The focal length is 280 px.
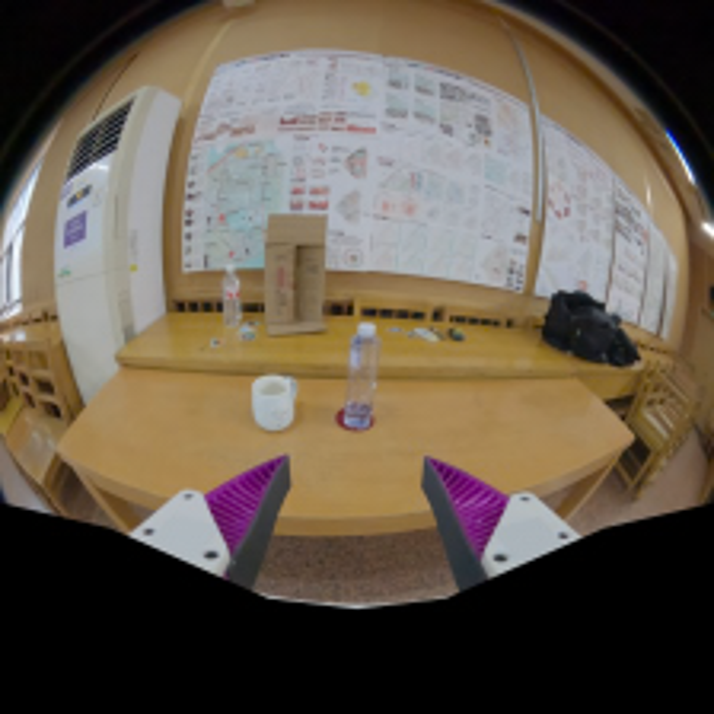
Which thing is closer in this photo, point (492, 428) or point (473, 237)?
point (492, 428)

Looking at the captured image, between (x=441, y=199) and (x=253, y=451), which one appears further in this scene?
(x=441, y=199)

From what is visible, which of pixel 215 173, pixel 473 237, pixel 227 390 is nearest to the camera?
pixel 227 390

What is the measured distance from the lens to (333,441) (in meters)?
0.567

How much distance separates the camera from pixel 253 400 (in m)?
0.549

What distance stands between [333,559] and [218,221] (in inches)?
58.47

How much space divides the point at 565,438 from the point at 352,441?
602mm

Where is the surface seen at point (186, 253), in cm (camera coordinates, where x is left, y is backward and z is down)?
(76.6, -101.5, -46.0)

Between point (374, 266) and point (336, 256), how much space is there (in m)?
0.167

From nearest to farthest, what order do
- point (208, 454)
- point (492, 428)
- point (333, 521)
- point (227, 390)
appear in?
1. point (333, 521)
2. point (208, 454)
3. point (492, 428)
4. point (227, 390)

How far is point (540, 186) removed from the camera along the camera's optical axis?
1.008 meters

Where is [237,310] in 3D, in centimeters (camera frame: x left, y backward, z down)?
(44.2, -95.5, -16.7)

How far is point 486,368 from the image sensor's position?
2.805 ft

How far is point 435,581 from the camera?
31.62 inches

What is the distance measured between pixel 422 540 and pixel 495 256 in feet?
4.449

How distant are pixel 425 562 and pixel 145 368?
129.3 cm

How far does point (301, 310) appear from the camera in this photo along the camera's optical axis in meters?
1.044

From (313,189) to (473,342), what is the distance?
895mm

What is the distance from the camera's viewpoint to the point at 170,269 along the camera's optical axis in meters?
1.029

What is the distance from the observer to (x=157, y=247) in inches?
35.46

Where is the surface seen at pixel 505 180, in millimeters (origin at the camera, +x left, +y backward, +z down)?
(-715, -999, -852)

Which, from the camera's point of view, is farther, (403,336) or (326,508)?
(403,336)

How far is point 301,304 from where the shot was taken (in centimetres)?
103.3
